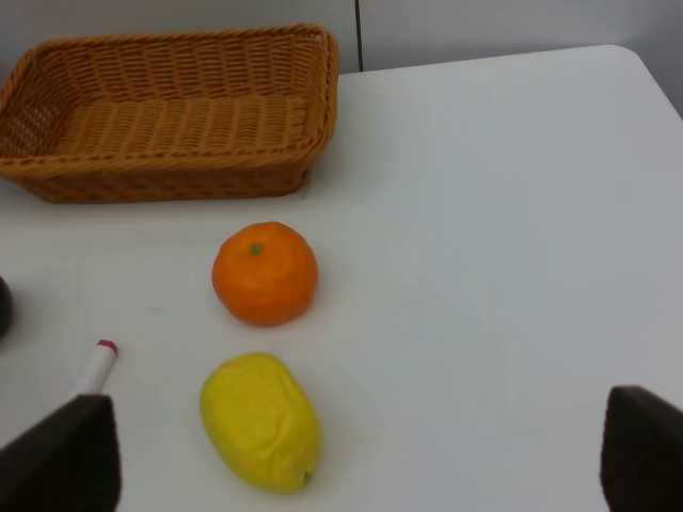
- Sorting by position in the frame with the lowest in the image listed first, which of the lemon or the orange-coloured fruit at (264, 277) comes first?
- the lemon
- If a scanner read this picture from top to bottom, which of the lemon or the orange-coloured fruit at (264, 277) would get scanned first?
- the orange-coloured fruit
